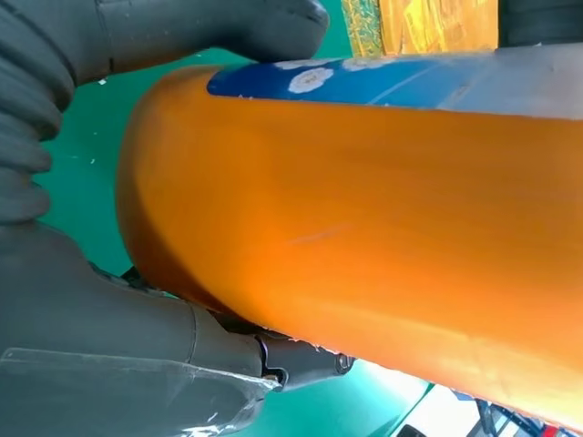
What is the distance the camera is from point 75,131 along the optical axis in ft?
0.718

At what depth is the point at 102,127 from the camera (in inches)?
8.89

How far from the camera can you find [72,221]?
237 mm

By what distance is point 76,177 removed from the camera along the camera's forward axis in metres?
0.228

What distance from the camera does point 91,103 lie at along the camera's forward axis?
218 mm

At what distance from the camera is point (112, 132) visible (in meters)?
0.230
